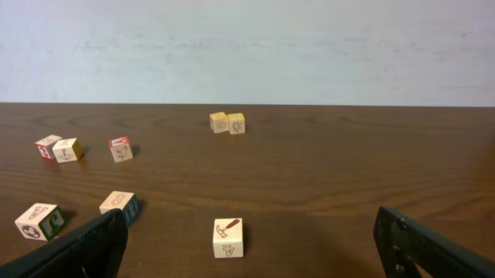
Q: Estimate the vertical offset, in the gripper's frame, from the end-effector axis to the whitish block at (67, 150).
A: 11.8 cm down.
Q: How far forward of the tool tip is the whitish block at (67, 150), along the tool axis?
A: 28.9 cm.
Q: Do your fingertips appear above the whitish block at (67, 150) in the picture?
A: No.
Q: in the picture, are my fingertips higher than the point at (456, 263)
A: Yes.
